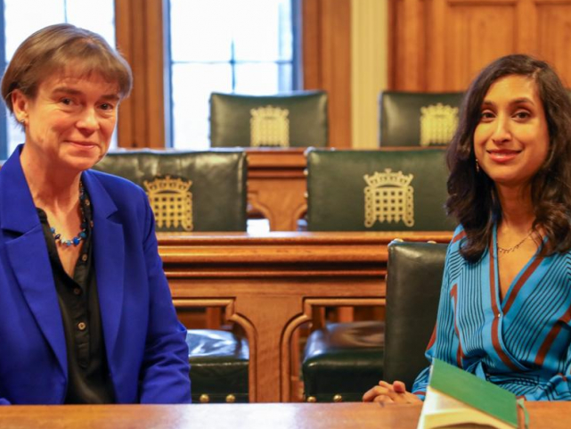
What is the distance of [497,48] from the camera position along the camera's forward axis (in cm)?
613

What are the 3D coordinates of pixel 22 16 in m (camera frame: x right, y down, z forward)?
(-1.84, -1.38, 6.34)

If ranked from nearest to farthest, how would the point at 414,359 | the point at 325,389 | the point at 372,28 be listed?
the point at 414,359
the point at 325,389
the point at 372,28

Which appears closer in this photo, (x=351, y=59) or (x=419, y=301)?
(x=419, y=301)

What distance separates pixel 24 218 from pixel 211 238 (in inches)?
26.9

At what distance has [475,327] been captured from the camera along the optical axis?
1660mm

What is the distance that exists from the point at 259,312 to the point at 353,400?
0.35 meters

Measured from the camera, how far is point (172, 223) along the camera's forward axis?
3302 mm

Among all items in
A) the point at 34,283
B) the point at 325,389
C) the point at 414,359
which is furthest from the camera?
the point at 325,389

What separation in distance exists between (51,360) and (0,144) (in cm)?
518

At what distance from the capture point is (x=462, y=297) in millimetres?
1704

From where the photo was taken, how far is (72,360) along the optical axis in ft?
5.24

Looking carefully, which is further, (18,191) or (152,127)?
(152,127)

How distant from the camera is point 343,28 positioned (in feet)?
20.2

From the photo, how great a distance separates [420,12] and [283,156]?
2241mm

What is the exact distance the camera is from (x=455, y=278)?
1.74 m

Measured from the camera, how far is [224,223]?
3.28 metres

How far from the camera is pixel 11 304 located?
1.55 meters

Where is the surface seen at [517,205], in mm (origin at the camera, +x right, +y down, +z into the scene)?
(439, -17, 1720)

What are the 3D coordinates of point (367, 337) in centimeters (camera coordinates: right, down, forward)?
(22, 33, 246)

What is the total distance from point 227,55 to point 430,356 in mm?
4862

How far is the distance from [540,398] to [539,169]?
0.42m

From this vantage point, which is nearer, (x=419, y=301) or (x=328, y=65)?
(x=419, y=301)
